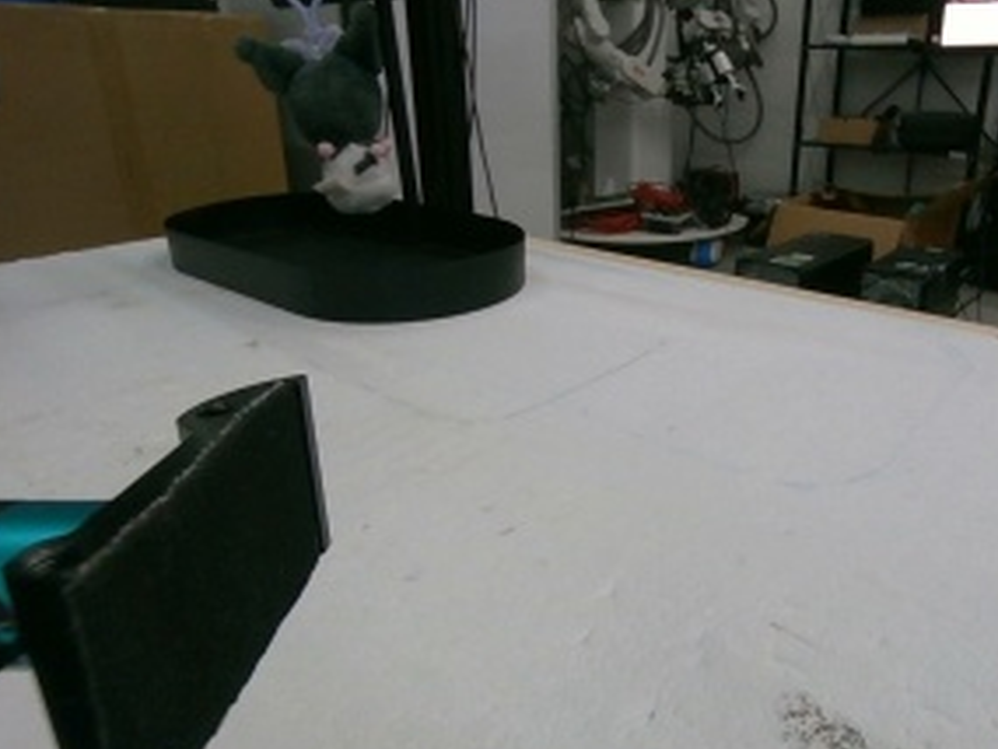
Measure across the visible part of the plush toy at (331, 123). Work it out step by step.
Real size ≈ 11.2 cm
Opposite edges: (310, 48), (358, 213)
Size in the image = √((358 − 310)² + (213 − 48)²) = 172 px
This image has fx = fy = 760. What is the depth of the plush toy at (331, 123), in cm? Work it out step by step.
Depth = focal length × real size ÷ size in the image = 760 × 11.2 ÷ 172 = 49.5 cm
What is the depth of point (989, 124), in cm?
277.4
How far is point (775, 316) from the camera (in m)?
0.424
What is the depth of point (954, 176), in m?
2.858
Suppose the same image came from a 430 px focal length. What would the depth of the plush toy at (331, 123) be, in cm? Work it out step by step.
Depth = focal length × real size ÷ size in the image = 430 × 11.2 ÷ 172 = 28.0 cm
